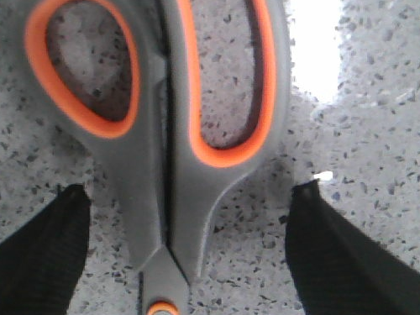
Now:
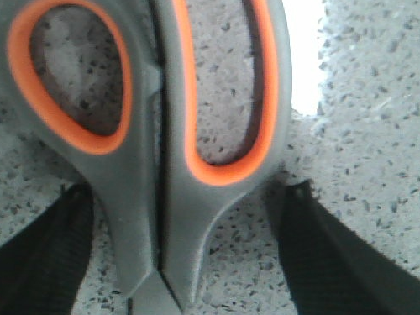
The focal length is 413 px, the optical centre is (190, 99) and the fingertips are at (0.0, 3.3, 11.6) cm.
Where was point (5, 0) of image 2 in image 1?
out of view
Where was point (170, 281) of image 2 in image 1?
[177, 257]
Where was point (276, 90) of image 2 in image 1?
[274, 78]
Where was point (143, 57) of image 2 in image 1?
[149, 47]
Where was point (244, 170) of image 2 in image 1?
[245, 153]
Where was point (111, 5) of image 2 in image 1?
out of view
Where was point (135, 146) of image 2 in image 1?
[143, 131]
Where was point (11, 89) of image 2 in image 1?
[29, 78]
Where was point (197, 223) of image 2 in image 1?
[202, 203]
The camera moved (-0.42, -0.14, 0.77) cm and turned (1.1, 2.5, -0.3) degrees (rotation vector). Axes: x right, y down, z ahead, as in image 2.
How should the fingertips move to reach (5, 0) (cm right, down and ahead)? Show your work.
In image 1: out of view, so can't triangulate
Estimated depth ~ 10.9 cm
Right of the camera = (x - centre x) * depth / focal length = (5 - 190) * 10.9 / 413 = -4.9 cm
Down from the camera = (y - centre y) * depth / focal length = (0 - 99) * 10.9 / 413 = -2.6 cm
Offset = (right, down, depth) - fingertips = (-4.9, -2.6, 10.9) - (0.0, 3.3, 11.6) = (-4.9, -5.9, -0.7) cm
If I closed now, would that point be between the fingertips? no
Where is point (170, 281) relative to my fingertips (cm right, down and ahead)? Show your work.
In image 1: (177, 257)
Lens distortion: small
Corrected for the turn = (177, 257) rotated by (-1.1, -2.5, 0.3) degrees = (158, 266)
Parallax in y = 266 - 281 = -15 px
Pixels from centre = 266 - 99 = 167 px
Depth = (focal length * move down - pixels from centre * move ahead) / parallax = (413 * (-0.14) - 167 * 0.77) / (-15) = (-57.82 - 128.59) / (-15) = -186.41 / (-15) = 12.4 cm
Right of the camera = (x - centre x) * depth / focal length = (170 - 190) * 12.4 / 413 = -0.6 cm
Down from the camera = (y - centre y) * depth / focal length = (281 - 99) * 12.4 / 413 = 5.5 cm
Offset = (right, down, depth) - fingertips = (-0.6, 5.5, 12.4) - (0.0, 3.3, 11.6) = (-0.6, 2.2, 0.8) cm
If I closed now, would that point be between the fingertips? no
